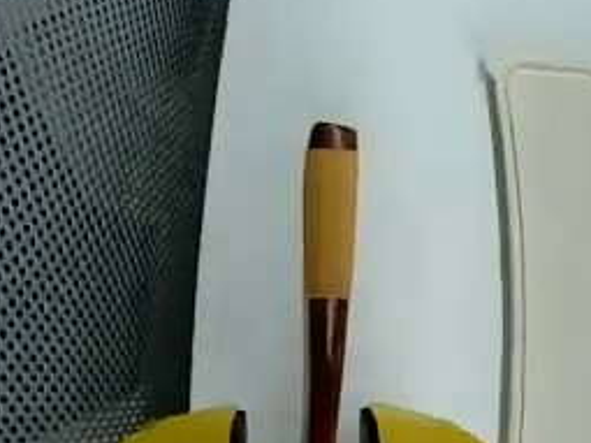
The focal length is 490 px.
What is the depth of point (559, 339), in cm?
13.6
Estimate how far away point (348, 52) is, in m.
0.172
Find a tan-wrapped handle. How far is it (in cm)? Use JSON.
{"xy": [330, 172], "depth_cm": 15.0}
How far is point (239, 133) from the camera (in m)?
0.164
